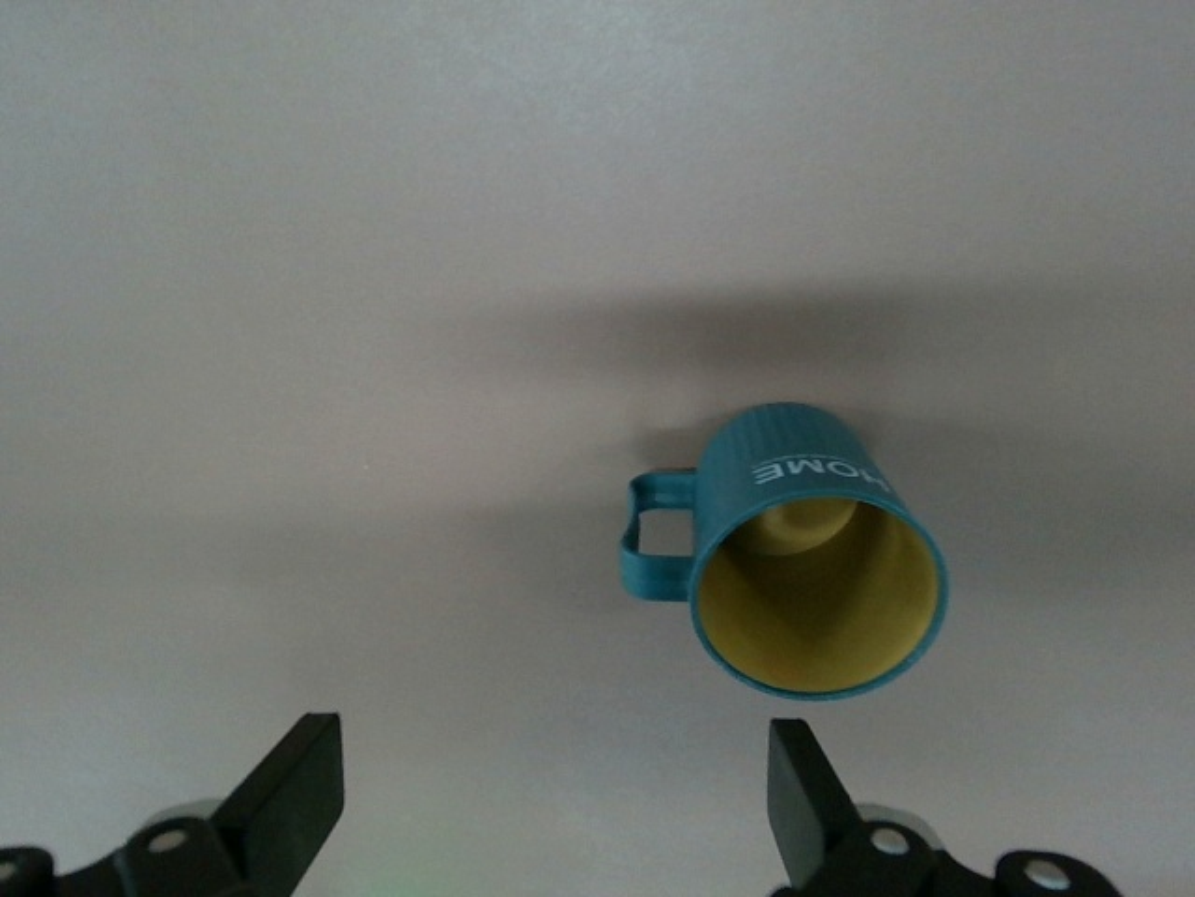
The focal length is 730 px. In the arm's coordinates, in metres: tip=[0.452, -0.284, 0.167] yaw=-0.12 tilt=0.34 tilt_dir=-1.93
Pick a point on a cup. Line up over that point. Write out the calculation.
Cup: at (816, 570)
Spot straight below the gripper: (611, 438)
Offset right in the image: about 0.091 m
Offset up in the image: about -0.053 m
Image right, in the arm's axes = (cos(yaw), sin(yaw)) = (cos(-0.12), sin(-0.12)) = (0.993, -0.120)
Image up, in the arm's axes = (-sin(yaw), cos(yaw)) = (0.120, 0.993)
Move = offset right * image right + offset up * image up = 0.091 * (0.993, -0.120) + (-0.053) * (0.120, 0.993) = (0.084, -0.064) m
New position = tip + move = (0.452, -0.284) + (0.084, -0.064) = (0.536, -0.348) m
Distance to move = sqrt(0.084^2 + (-0.064)^2) = 0.106 m
Already lined up (within 0.02 m)? 0.106 >= 0.02, so no
